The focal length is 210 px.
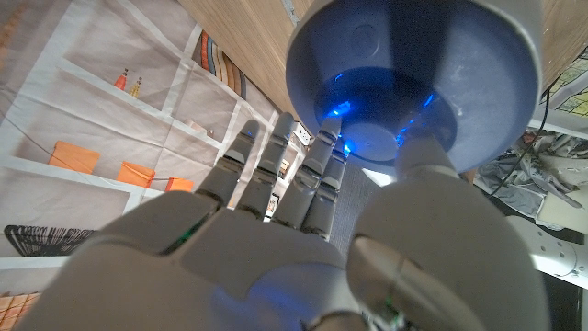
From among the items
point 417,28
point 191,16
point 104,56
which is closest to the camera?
point 417,28

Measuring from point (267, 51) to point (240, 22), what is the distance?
0.281 feet

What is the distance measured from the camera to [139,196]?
0.451 metres

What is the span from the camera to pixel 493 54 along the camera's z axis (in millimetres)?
90

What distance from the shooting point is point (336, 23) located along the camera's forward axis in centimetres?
10.9

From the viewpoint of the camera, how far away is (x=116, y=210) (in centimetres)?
42.2

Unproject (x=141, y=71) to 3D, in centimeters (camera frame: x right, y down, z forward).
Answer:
(-32.6, -19.7, 43.2)

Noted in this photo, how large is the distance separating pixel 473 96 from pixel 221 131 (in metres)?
0.592

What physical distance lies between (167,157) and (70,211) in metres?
0.183

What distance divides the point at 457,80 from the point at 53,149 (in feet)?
1.777

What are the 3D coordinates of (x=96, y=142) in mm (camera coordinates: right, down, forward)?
(-376, -52, 386)

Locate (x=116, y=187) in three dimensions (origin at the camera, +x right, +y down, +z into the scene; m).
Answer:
(-0.367, 0.027, 0.417)

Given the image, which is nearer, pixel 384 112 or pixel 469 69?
pixel 469 69

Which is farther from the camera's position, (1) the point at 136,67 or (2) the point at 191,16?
(2) the point at 191,16

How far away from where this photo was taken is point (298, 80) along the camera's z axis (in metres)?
0.147

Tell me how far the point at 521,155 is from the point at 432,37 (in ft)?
6.219

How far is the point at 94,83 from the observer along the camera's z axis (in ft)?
1.224

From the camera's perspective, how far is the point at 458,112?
11.4 centimetres

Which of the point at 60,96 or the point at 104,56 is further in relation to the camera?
the point at 104,56

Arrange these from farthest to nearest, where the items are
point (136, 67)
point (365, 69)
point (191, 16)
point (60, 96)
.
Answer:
point (191, 16), point (136, 67), point (60, 96), point (365, 69)

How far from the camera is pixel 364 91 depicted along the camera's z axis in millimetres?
125

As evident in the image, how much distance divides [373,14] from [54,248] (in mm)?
560

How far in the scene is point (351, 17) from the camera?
0.342 ft
